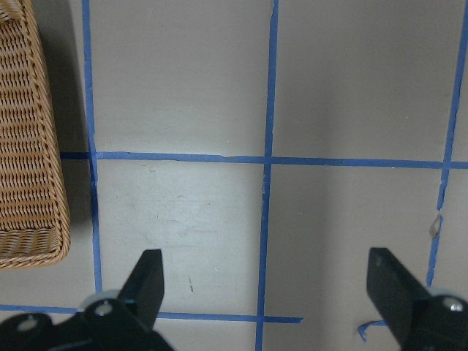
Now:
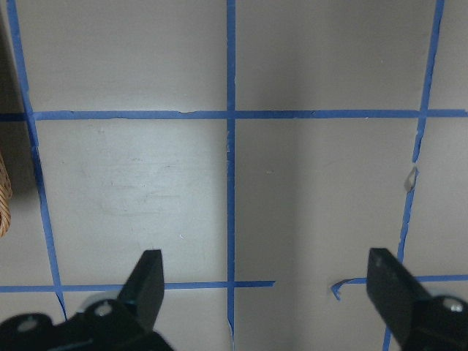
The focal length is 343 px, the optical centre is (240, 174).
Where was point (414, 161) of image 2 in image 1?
[438, 209]
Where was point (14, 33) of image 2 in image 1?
[87, 86]
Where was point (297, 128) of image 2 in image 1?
[327, 174]
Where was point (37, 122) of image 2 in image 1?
[98, 161]
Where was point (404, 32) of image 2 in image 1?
[427, 92]
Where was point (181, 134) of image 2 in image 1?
[222, 176]
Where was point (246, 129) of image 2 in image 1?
[281, 173]
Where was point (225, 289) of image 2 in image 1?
[254, 323]
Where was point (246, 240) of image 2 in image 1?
[277, 277]
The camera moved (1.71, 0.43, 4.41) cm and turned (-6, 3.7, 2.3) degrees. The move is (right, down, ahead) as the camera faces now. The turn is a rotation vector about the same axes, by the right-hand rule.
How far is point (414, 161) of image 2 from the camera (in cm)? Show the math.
Match in image 1: (438, 209)
Lens distortion: small
Without the rotation = (438, 209) rotated by (6, -3.7, -2.3) degrees = (409, 165)
Shift in x = 409 - 414 = -5 px, too small to triangulate
Estimated depth: about 44.3 cm
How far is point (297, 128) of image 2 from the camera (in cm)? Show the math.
Match in image 1: (327, 174)
Lens distortion: small
Without the rotation = (327, 174) rotated by (6, -3.7, -2.3) degrees = (303, 135)
Shift in y = 135 - 128 = 7 px, too small to triangulate
Estimated depth: about 42.3 cm
